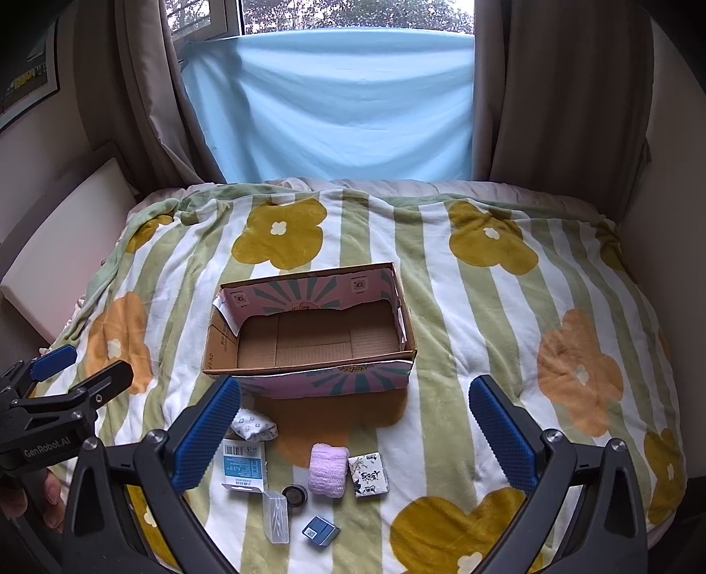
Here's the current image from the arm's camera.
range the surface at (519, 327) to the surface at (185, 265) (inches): 30.4
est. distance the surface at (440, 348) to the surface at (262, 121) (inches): 40.1
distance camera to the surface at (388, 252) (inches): 24.7
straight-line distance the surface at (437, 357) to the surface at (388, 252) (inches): 11.4
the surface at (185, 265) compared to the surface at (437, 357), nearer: surface at (437, 357)
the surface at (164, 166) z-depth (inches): 31.0
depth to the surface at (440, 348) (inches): 17.7
